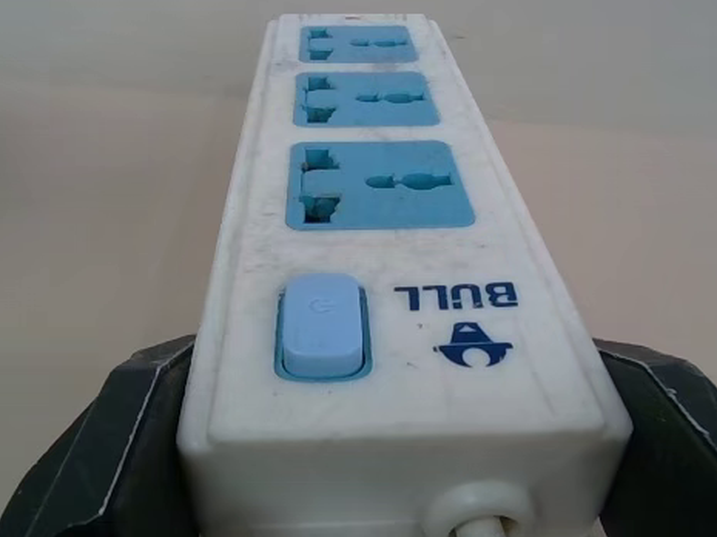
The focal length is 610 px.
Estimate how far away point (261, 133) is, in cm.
13.0
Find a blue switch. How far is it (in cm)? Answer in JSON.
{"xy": [318, 326], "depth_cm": 7.9}
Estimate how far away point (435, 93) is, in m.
0.14
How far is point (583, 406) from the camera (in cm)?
7.3
